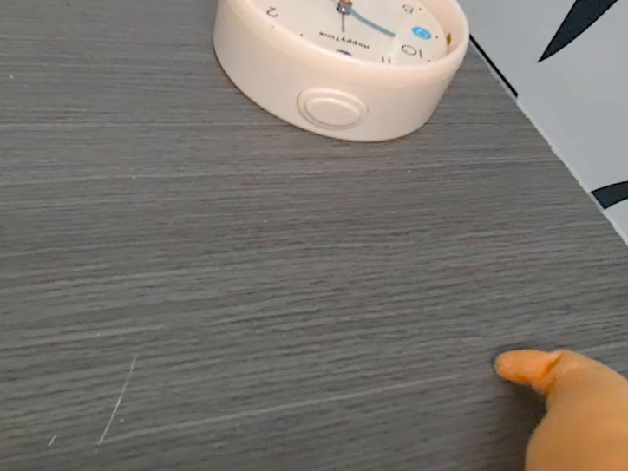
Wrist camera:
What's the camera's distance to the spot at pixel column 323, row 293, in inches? About 8.5 in.
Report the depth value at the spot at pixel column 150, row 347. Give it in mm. About 180 mm.
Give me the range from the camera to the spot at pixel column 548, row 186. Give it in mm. About 297 mm.
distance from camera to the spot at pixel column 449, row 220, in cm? About 26.3 cm.
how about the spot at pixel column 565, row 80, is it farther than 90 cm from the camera No.
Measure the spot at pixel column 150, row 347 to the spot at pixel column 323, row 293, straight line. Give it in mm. About 66 mm.
